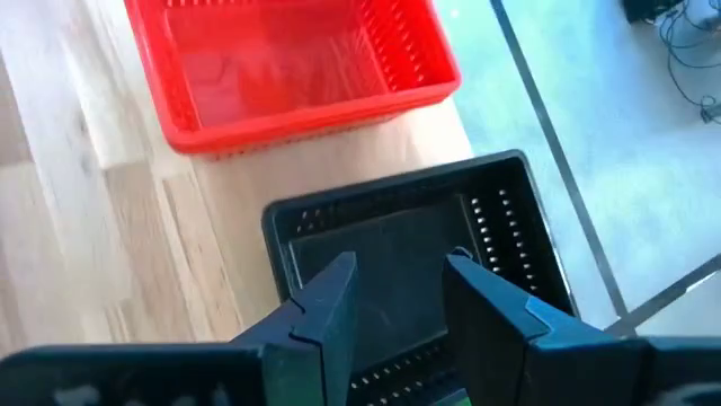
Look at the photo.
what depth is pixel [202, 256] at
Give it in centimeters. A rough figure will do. 34 centimeters
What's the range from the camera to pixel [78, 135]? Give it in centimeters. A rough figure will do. 32 centimeters
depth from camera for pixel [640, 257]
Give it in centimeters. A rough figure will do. 176 centimeters
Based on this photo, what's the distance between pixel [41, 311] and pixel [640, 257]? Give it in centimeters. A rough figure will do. 218 centimeters
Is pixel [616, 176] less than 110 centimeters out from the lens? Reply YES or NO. NO
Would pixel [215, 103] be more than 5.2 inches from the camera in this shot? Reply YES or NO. YES
